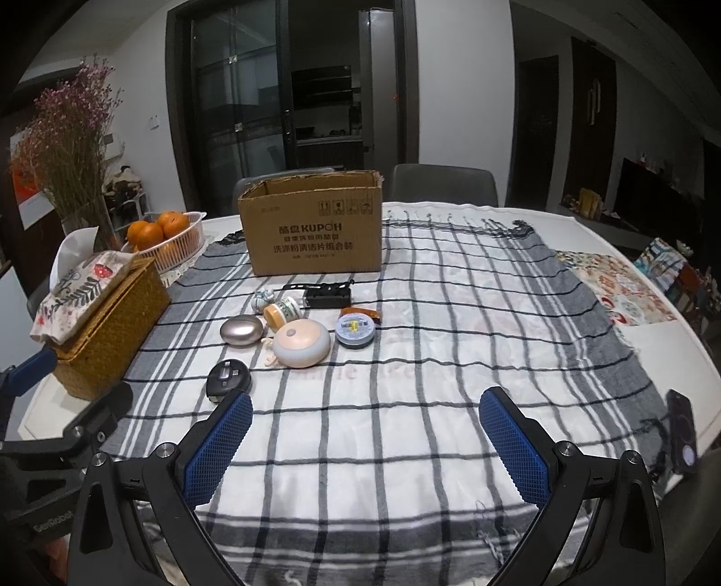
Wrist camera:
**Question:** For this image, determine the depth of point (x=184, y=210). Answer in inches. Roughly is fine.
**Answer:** 61 in

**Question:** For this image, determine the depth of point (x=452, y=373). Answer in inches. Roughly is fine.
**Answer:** 12 in

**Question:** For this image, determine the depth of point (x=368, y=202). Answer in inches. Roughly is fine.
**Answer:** 15 in

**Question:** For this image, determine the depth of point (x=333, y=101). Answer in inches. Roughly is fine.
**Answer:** 112 in

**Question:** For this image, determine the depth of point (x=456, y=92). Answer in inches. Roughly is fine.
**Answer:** 45 in

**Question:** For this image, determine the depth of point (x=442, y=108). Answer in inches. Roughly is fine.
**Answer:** 48 in

